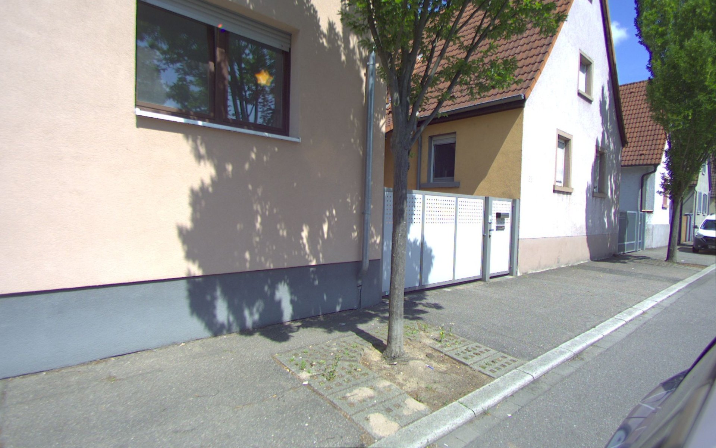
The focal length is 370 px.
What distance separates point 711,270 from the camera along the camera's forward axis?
1075 centimetres

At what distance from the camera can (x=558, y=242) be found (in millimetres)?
10104

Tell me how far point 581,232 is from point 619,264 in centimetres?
147

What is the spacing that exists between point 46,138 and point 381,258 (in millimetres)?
4177

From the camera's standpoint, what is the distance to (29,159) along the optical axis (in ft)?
9.68

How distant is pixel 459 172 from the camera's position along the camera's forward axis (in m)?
9.99

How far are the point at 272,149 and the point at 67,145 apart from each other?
190cm

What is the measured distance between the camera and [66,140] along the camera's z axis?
3.11 metres

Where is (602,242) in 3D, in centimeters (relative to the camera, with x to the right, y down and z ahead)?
(849, 74, 1261)

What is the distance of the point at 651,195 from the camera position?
17.9 metres

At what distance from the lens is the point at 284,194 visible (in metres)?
4.48

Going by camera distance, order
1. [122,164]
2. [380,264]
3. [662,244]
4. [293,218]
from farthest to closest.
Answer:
[662,244] → [380,264] → [293,218] → [122,164]

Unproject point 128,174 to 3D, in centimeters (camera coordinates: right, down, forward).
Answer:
(-207, -40, 341)

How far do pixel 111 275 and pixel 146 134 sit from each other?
50.6 inches

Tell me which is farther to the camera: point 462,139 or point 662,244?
point 662,244

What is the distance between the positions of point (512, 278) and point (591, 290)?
4.84ft

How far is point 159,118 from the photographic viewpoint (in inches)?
140

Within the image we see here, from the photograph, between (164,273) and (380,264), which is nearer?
(164,273)

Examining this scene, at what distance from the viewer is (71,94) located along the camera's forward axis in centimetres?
311

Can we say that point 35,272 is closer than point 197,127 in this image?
Yes

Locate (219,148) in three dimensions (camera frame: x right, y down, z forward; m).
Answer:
(-1.42, -0.73, 3.94)

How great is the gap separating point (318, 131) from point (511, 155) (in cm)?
598

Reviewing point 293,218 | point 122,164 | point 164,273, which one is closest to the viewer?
point 122,164
